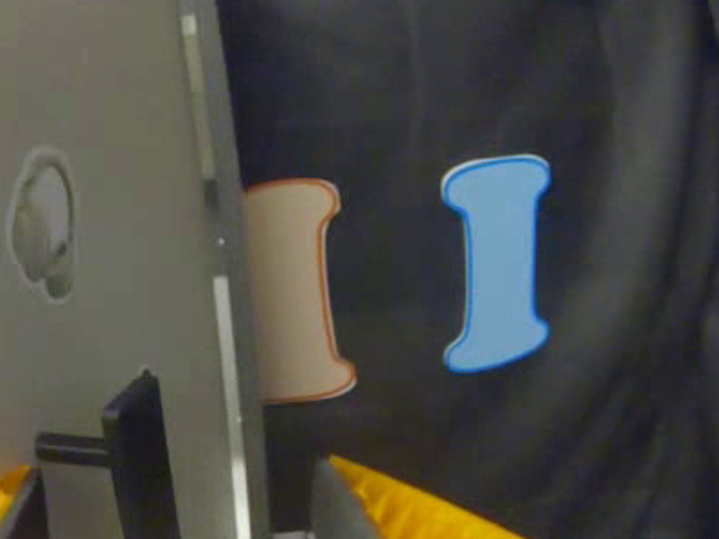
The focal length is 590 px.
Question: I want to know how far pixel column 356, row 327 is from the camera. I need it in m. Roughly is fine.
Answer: Maybe 0.67 metres.

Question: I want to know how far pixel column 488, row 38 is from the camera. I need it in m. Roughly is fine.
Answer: Maybe 0.64 metres.

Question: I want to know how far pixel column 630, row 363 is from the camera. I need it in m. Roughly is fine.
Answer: Maybe 0.77 metres.

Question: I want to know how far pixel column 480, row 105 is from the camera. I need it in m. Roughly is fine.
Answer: Maybe 0.65 metres.

